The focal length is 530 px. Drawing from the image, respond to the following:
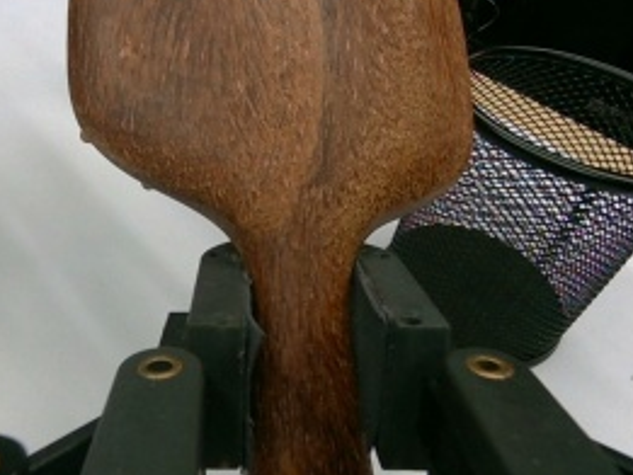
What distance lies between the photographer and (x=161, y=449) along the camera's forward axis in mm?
51

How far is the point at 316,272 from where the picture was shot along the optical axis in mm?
75

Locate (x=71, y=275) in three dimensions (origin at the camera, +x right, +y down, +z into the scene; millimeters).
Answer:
(-104, 16, 212)

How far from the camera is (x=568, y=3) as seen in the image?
169.1cm

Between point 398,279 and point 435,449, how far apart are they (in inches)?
0.94

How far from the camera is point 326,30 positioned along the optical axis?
80mm

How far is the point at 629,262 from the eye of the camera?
0.29 m

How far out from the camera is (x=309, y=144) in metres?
0.08

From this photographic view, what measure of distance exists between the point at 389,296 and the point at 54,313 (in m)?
0.17

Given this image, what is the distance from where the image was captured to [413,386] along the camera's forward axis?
69 millimetres

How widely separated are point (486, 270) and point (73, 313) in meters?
0.16

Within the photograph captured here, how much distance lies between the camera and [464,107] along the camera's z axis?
87mm

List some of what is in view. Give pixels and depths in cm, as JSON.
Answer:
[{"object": "wooden hairbrush", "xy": [309, 364], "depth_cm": 7.3}]

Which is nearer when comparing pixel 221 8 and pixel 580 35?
pixel 221 8

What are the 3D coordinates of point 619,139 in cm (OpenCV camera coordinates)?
(11.2, -3.6, 21.2)

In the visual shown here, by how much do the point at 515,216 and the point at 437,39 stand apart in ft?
0.34

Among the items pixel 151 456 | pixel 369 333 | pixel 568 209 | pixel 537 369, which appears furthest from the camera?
pixel 537 369

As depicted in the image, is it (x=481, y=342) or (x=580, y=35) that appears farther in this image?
(x=580, y=35)
